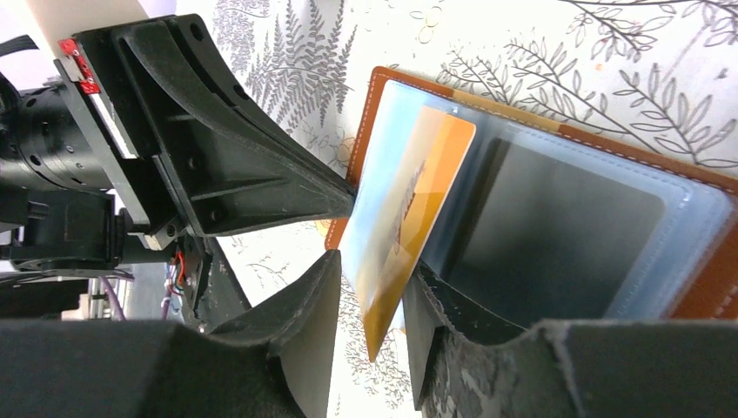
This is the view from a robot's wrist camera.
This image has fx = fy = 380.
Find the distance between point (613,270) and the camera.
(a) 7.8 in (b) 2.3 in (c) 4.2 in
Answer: (c)
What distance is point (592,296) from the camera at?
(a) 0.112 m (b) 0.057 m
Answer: (a)
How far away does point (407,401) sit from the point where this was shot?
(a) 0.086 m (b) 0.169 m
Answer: (b)
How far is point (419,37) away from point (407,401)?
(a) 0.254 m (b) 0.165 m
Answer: (b)
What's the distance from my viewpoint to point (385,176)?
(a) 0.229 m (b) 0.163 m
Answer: (b)
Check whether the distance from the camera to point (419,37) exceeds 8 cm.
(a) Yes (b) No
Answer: (a)
